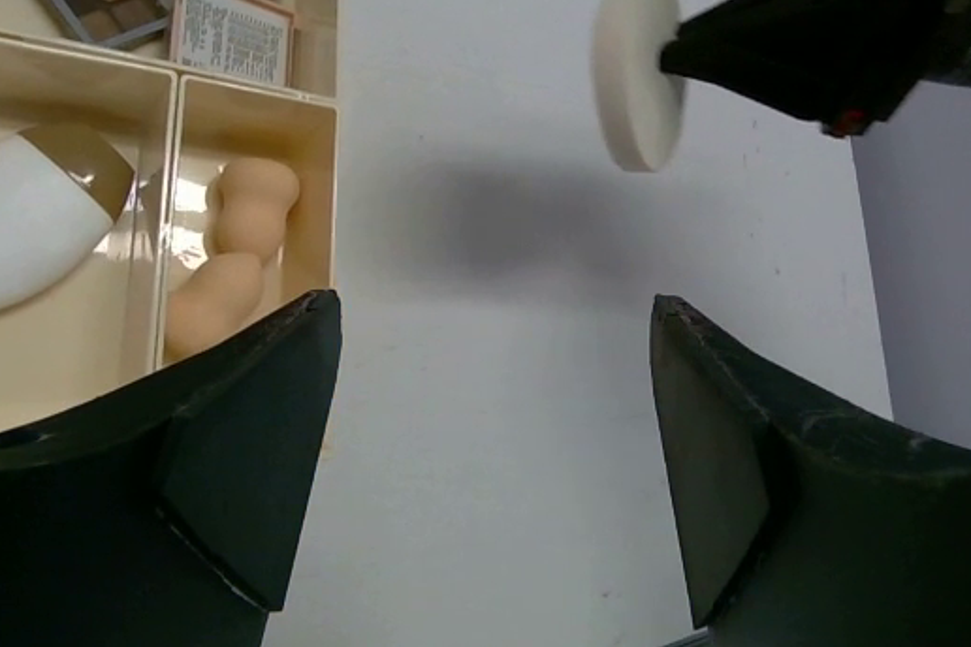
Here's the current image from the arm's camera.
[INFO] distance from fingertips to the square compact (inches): 12.0
